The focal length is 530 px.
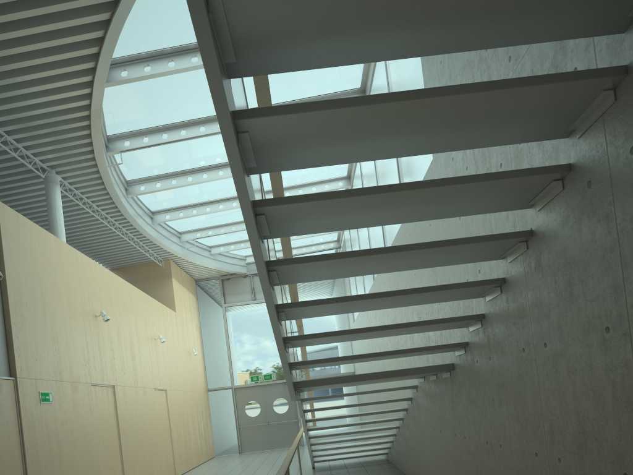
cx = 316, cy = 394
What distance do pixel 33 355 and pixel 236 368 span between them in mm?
10360

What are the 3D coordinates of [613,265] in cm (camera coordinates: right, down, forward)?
(126, -55, 223)

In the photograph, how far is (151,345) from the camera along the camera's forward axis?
11266mm

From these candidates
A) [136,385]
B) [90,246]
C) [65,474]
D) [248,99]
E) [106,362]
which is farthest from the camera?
[90,246]

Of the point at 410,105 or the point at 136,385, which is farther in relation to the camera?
the point at 136,385

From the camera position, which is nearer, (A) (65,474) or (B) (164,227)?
(A) (65,474)

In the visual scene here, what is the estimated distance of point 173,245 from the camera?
12.9 meters

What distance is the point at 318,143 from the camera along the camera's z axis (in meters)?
2.25

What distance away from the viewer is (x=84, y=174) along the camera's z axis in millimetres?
8311

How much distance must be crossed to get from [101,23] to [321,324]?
1181cm

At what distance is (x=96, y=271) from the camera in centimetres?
872

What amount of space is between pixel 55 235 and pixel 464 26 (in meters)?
7.48

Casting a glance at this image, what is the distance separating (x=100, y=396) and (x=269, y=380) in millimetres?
8562

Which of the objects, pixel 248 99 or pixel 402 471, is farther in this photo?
pixel 402 471

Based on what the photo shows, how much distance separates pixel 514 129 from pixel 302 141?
95cm

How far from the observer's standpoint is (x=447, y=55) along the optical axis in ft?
13.4

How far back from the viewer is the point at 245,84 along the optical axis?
751cm

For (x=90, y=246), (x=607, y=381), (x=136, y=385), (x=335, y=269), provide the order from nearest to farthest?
(x=607, y=381)
(x=335, y=269)
(x=136, y=385)
(x=90, y=246)

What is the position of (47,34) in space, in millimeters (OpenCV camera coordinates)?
(-2706, -3621, 5278)

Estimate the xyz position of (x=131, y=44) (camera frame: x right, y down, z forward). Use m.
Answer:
(-2.20, -4.18, 6.26)

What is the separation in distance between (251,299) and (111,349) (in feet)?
27.2

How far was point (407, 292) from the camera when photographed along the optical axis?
345 cm

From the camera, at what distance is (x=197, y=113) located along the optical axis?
8.02 meters
